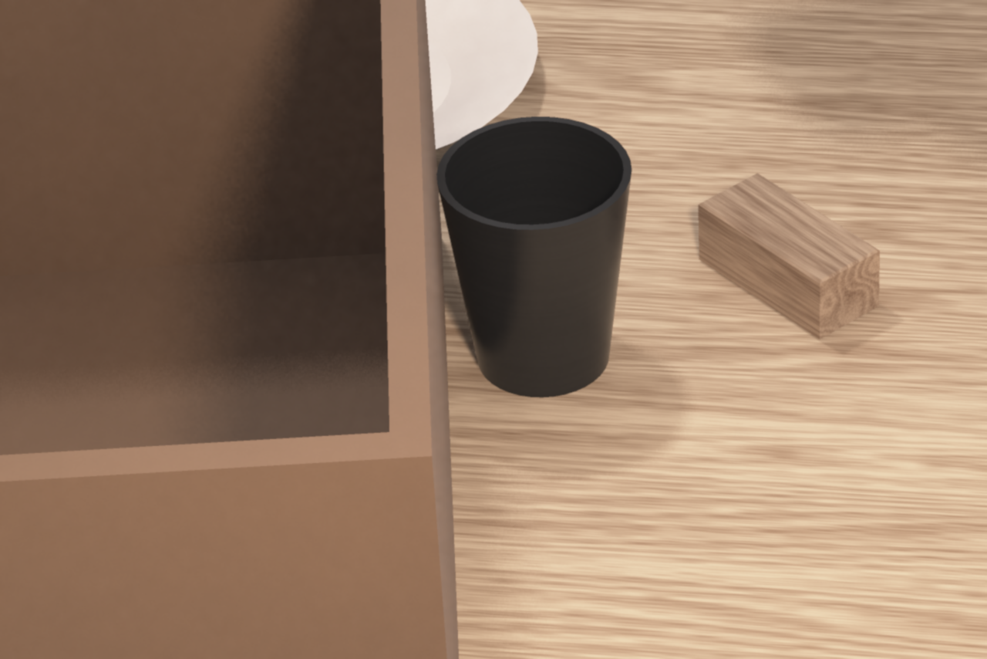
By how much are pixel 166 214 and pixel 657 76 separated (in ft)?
0.752

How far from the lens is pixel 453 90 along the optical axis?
156.0 centimetres

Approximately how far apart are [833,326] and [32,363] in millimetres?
302

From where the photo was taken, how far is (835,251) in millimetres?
1422

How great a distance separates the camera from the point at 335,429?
1.393 meters

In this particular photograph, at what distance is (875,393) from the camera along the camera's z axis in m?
1.399

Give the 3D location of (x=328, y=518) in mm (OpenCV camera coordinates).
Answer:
(-45, 52, 1049)

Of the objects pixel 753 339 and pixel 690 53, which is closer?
pixel 753 339

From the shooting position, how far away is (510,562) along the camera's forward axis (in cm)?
133.4

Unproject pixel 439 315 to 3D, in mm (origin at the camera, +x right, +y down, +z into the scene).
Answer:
(-19, -5, 1322)

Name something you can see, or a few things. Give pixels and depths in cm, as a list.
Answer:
- block (789,255): 142.2 cm

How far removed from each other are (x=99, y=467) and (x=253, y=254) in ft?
1.446

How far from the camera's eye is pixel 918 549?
4.361ft

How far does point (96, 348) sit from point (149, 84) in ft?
0.334

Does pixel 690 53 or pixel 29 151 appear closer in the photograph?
pixel 29 151

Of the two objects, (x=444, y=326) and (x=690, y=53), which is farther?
(x=690, y=53)

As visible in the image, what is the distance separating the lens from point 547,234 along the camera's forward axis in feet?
4.424

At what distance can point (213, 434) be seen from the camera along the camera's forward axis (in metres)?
1.394
